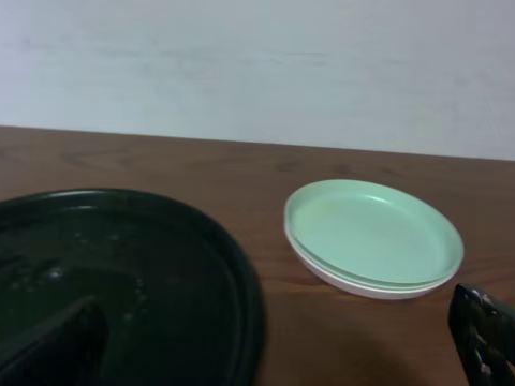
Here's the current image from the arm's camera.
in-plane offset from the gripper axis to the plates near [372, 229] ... 11.9 centimetres right, 13.5 centimetres down
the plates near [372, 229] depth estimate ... 40.0 centimetres
